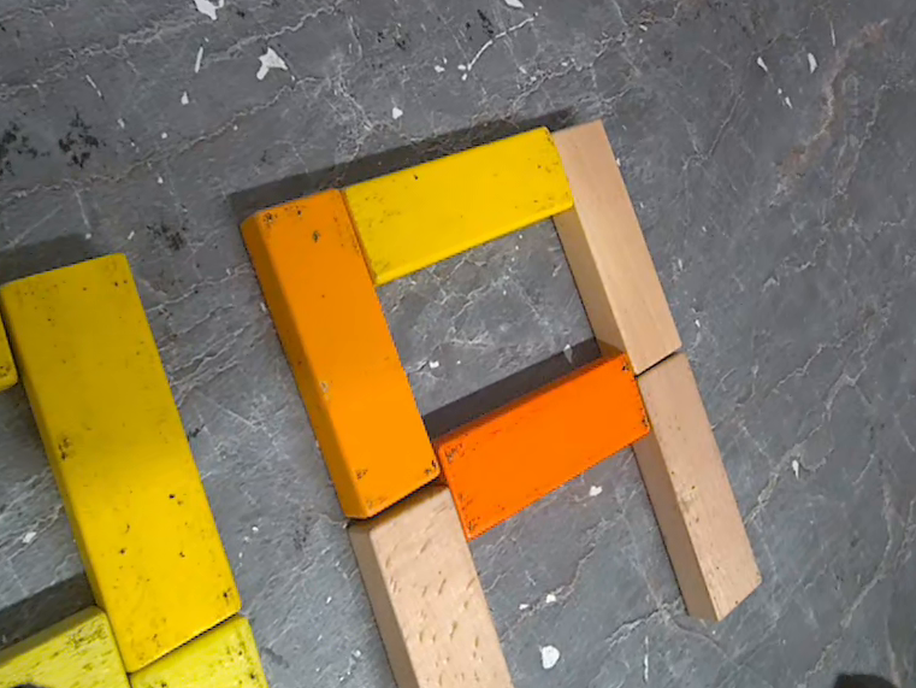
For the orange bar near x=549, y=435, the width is 1.2 inches.
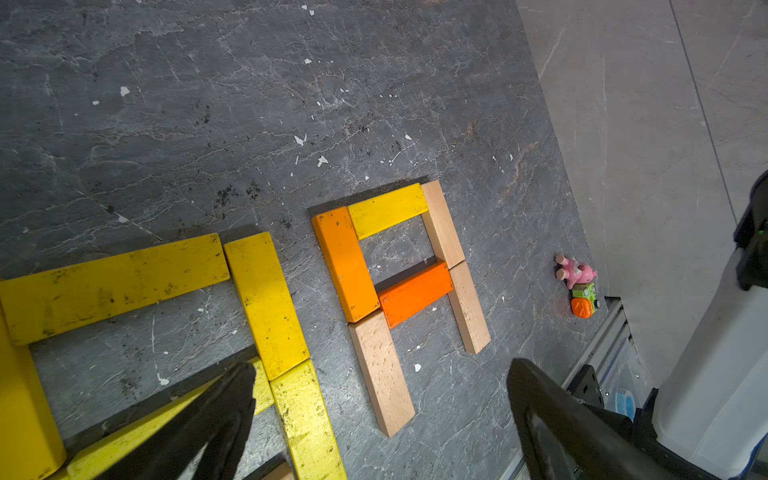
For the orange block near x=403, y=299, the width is 1.2 inches.
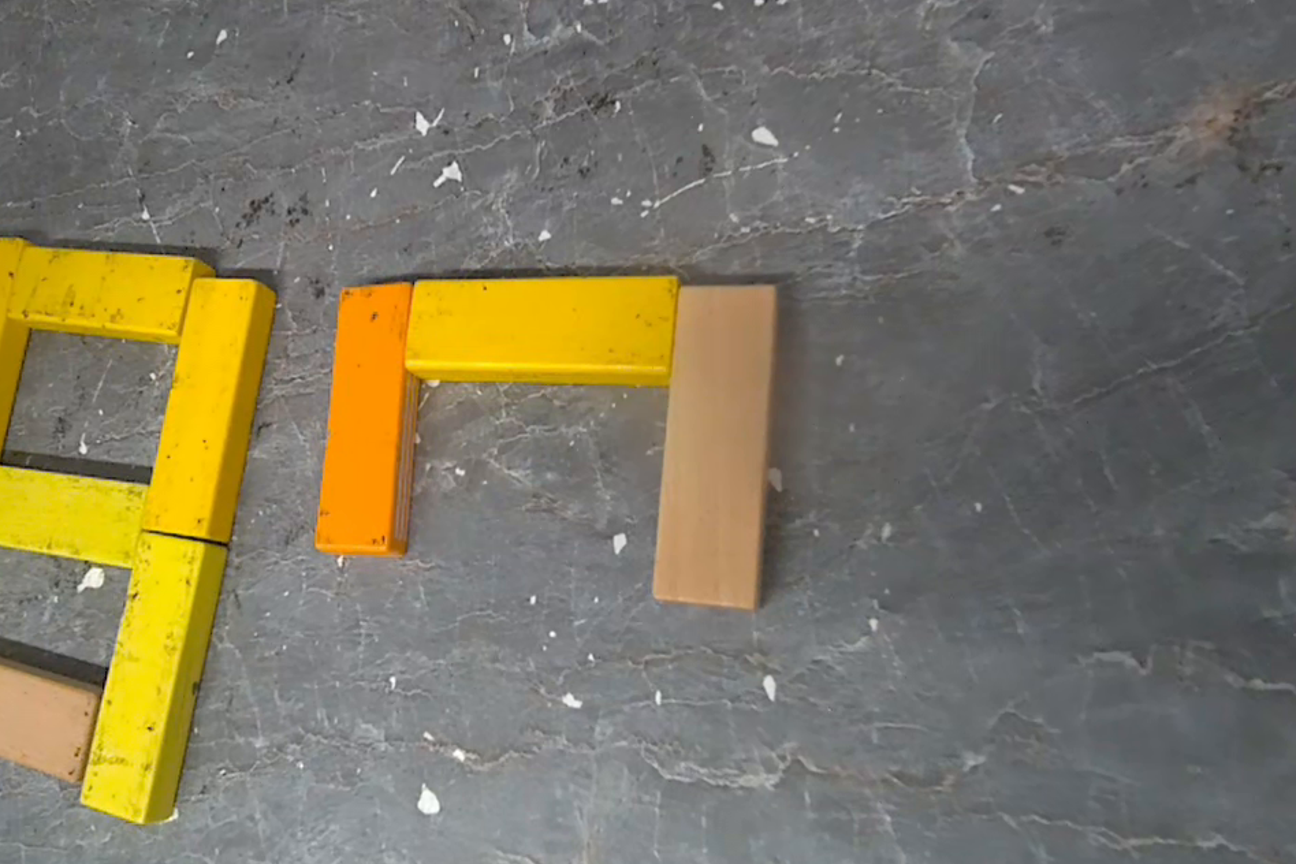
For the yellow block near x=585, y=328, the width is 1.3 inches.
